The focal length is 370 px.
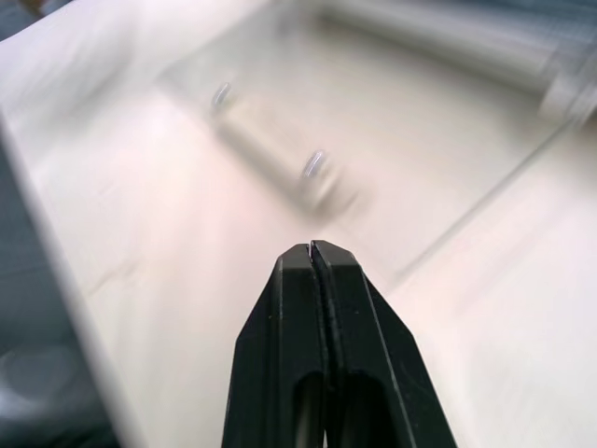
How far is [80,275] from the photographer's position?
220 mm

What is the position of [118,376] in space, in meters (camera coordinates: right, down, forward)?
(-0.083, 0.074, 0.175)

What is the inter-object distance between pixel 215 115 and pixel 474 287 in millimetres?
211

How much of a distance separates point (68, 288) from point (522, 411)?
0.231 metres

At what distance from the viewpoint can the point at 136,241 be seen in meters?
0.226

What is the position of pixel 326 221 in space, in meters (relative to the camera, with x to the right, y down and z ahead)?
(0.018, -0.001, 0.193)

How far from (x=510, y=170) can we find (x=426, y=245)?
5.9 cm

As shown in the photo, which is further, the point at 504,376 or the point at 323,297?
the point at 504,376

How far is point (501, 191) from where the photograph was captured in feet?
0.572

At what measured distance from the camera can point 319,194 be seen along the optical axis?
0.203 m

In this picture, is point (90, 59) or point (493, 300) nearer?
point (493, 300)

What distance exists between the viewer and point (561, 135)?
0.588 ft

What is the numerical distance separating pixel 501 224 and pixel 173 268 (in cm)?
16.8

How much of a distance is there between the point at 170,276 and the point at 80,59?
1.177ft

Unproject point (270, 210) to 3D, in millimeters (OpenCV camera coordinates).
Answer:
(-12, -7, 207)

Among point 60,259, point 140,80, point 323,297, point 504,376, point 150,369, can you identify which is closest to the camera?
point 323,297

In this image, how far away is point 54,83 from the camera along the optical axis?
402 mm

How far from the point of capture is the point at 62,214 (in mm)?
260

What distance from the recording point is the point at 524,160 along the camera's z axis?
0.588 feet

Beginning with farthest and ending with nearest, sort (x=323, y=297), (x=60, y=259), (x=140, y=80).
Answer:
(x=140, y=80) > (x=60, y=259) > (x=323, y=297)

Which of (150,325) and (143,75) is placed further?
(143,75)

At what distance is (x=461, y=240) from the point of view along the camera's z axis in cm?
16.6

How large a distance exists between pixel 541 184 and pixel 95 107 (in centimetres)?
36.0
